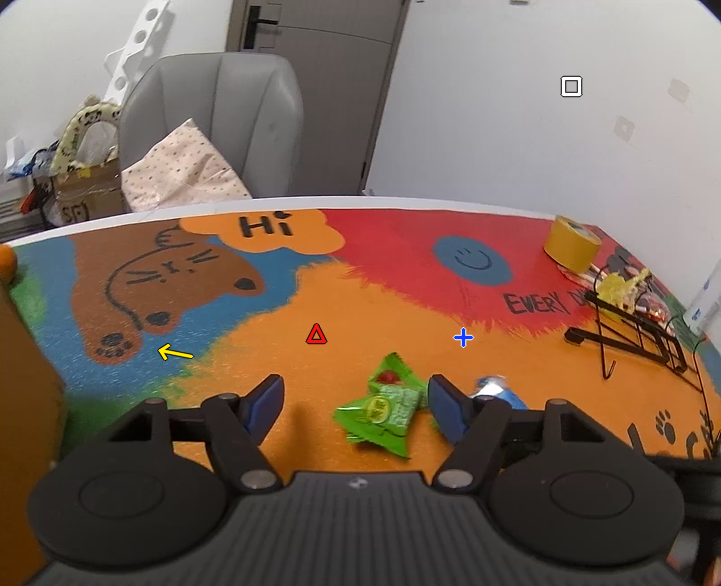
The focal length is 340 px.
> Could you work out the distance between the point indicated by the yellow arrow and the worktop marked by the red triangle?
10.8cm.
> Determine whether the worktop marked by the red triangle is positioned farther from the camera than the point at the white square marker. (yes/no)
No.
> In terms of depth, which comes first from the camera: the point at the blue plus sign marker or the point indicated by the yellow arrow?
The point indicated by the yellow arrow.
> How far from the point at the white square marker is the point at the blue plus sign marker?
90.2cm.
